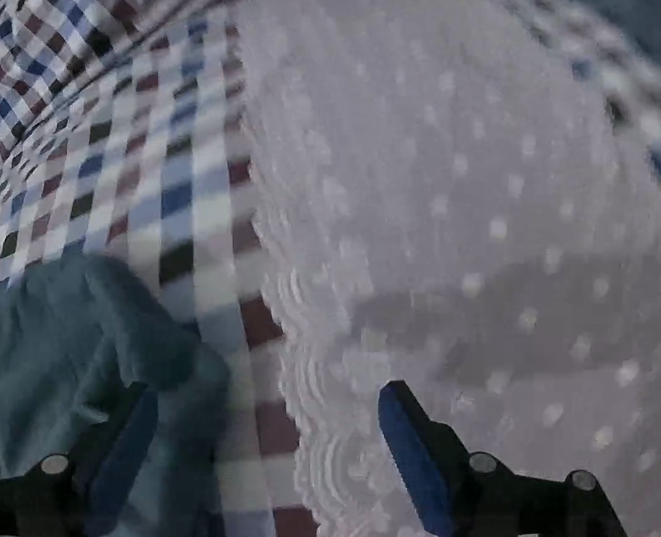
Query: Can you tell how far the surface at (207, 39) is from the camera in centimetres? No need to be exact.
Result: 33 centimetres
Query: 30 centimetres — is the surface at (163, 518) closer than that to the camera? (Y/N)
Result: Y
Query: How far is the surface at (360, 356) located from the surface at (163, 518) in centimetres? No need to be exact.
Result: 10 centimetres
Query: What's the camera's distance to the surface at (467, 46) in centimetres? No need to be exact.
Result: 23 centimetres
Query: Estimate how far the surface at (163, 297) lies from the surface at (217, 148) in the physical scene. (Unit: centimetres) No need to be exact.
Result: 11 centimetres
Query: distance camera the surface at (301, 58)
(Unit: centimetres) No need to be exact.
Result: 26 centimetres
Query: dist the surface at (207, 39) to the surface at (467, 46) in centimetres? No need to be exact.
Result: 26 centimetres
